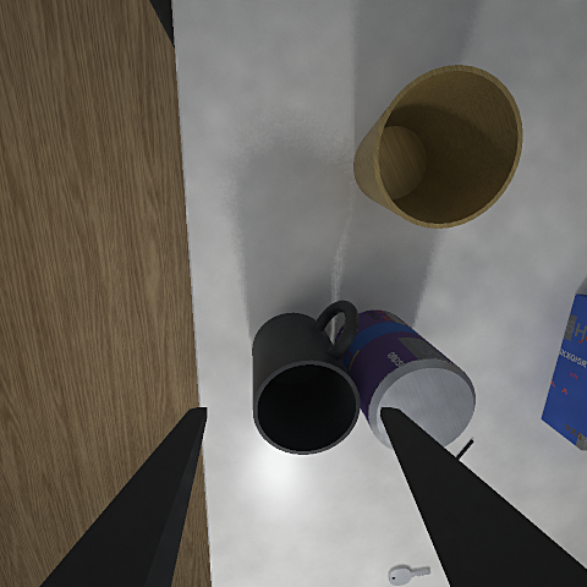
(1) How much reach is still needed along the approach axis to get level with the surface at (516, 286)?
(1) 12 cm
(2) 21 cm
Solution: (2)
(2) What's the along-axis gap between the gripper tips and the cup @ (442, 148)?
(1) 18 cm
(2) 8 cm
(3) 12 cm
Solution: (1)
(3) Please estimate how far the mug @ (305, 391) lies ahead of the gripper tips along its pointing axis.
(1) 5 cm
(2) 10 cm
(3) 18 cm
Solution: (3)
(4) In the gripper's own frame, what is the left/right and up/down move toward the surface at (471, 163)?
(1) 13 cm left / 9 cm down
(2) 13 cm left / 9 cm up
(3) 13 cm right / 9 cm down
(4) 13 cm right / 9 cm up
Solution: (4)
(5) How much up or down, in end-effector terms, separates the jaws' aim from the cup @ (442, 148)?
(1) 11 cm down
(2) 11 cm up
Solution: (2)
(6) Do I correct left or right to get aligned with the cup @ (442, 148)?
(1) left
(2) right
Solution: (2)
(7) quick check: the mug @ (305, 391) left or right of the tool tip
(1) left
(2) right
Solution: (2)
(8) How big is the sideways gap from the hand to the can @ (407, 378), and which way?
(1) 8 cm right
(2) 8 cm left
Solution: (1)
